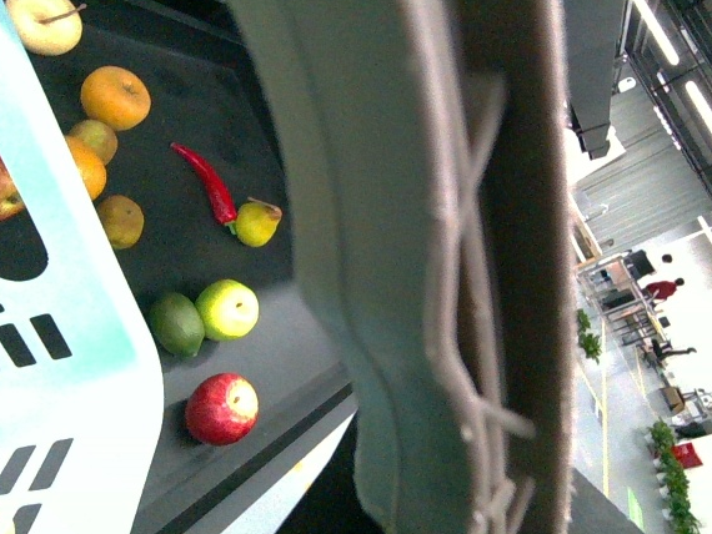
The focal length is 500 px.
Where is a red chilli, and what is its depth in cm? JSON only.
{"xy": [222, 205], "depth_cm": 71.9}
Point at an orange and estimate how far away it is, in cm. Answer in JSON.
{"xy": [114, 96], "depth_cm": 60.1}
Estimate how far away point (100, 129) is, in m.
0.57
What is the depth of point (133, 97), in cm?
61.7
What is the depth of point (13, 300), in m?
0.20
